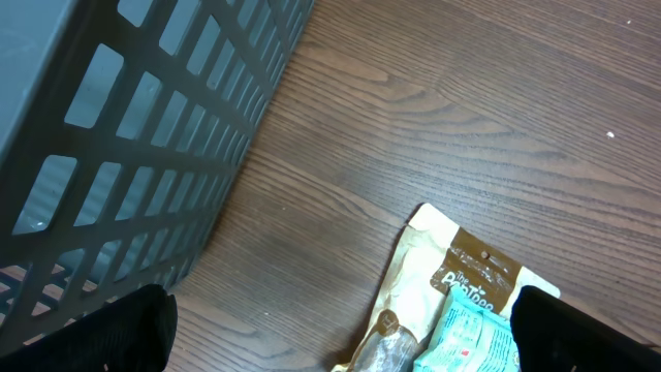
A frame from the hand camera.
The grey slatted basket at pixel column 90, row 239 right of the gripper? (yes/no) no
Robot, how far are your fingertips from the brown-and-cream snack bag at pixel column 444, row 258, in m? 0.240 meters
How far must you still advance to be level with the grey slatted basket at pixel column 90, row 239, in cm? 4.5 centimeters
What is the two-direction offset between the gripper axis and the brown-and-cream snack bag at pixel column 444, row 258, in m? right 0.104 meters / down 0.123 meters
